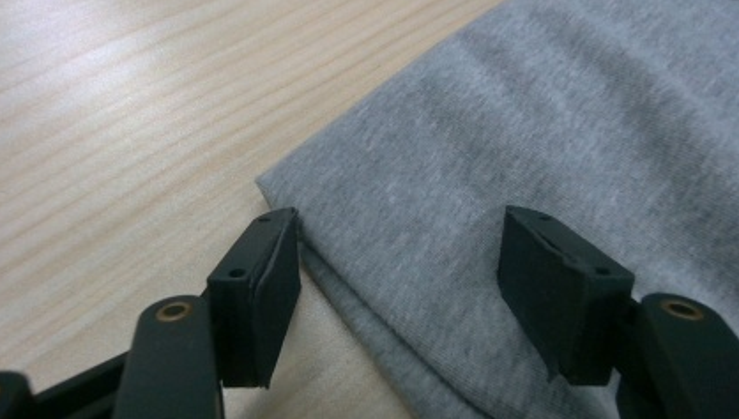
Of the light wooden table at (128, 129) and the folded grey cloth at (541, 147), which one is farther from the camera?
It would be the light wooden table.
